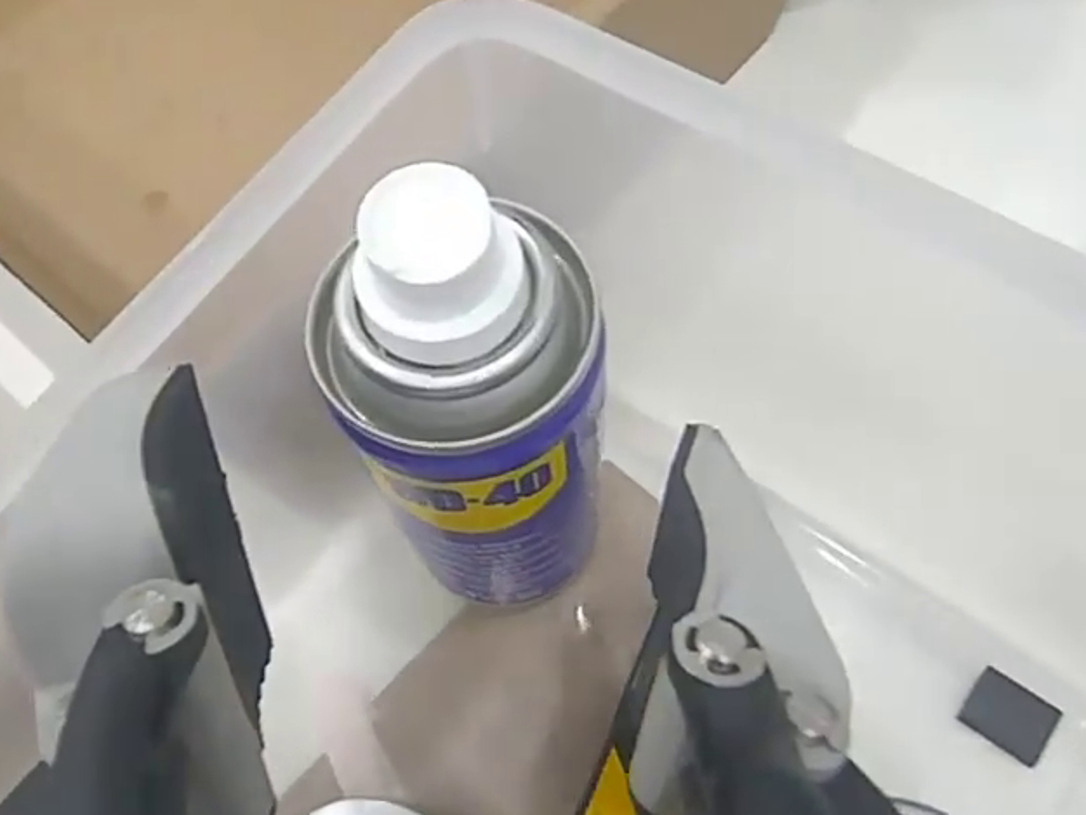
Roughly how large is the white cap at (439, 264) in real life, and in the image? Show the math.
True size ≈ 2.5 cm
Opposite edges: (439, 162), (439, 365)
Size in the image = 365 - 162 = 203 px
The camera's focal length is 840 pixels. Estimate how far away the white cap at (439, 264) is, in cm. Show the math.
Depth = focal length * true size / size in the image = 840 * 2.5 / 203 = 10.3 cm
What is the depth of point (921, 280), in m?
0.126
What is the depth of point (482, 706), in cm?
18.8
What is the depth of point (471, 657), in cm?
19.2
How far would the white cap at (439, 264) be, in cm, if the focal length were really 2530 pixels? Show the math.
Depth = focal length * true size / size in the image = 2530 * 2.5 / 203 = 31.2 cm
